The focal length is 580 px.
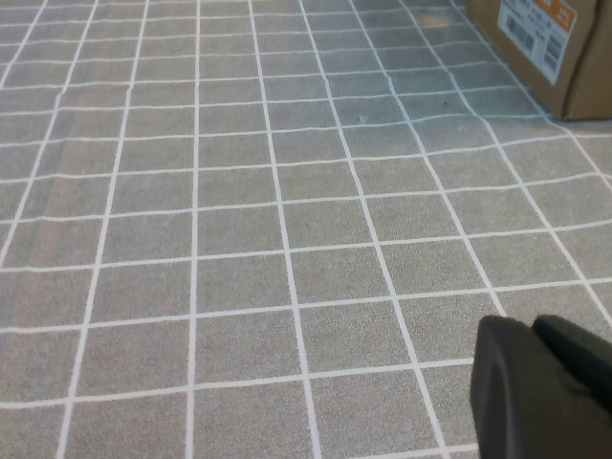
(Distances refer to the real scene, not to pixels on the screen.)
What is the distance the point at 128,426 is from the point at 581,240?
0.803 feet

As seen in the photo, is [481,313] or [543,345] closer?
[543,345]

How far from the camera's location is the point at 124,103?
0.42 meters

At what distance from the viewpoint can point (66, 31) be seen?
19.99 inches

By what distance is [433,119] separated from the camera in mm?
404

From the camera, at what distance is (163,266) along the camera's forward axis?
0.983ft

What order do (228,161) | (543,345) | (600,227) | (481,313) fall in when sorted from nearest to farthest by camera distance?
(543,345), (481,313), (600,227), (228,161)

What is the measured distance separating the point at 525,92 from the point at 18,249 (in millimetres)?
355

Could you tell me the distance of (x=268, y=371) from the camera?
0.25 m

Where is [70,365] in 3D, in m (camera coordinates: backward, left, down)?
(-0.254, 0.101, 0.054)

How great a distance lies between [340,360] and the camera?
257mm

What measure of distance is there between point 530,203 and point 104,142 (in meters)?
0.27

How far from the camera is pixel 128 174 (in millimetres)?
357

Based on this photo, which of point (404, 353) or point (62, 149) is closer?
point (404, 353)

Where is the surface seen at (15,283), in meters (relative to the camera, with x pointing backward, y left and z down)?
(-0.290, 0.142, 0.020)

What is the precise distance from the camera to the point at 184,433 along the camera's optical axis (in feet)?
0.76

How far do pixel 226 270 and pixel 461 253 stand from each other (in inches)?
4.86

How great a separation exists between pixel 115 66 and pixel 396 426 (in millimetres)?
361

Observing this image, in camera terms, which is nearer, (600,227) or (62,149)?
(600,227)

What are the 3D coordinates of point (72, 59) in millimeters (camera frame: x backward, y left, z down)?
(-468, 184, -146)

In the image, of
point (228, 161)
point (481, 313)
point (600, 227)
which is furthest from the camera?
point (228, 161)

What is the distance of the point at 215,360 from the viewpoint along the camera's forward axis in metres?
0.26
